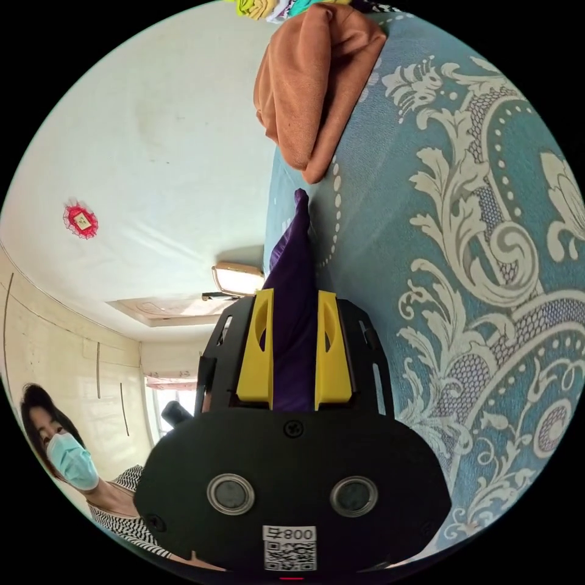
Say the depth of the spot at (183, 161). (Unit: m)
~0.489 m

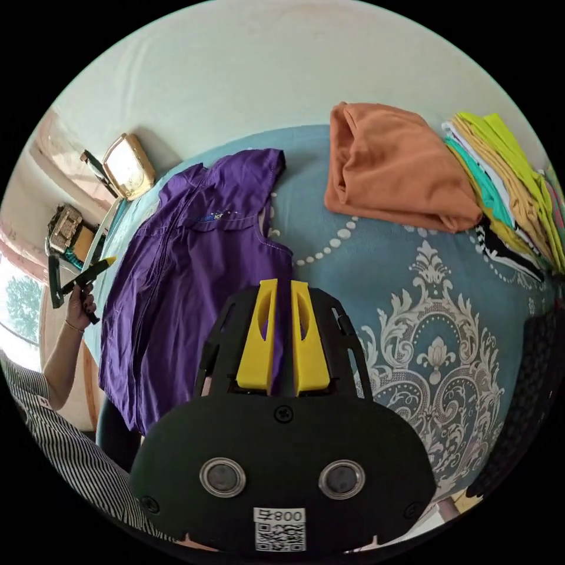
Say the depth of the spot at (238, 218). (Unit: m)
~0.347 m

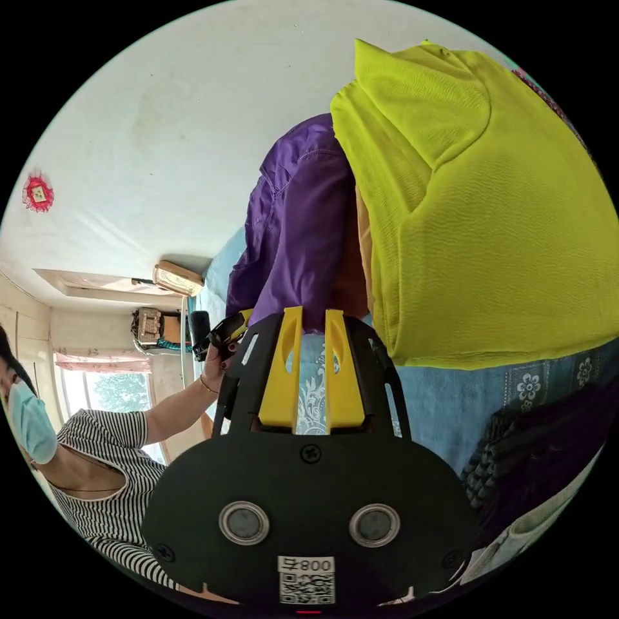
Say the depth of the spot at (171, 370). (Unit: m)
~2.987 m

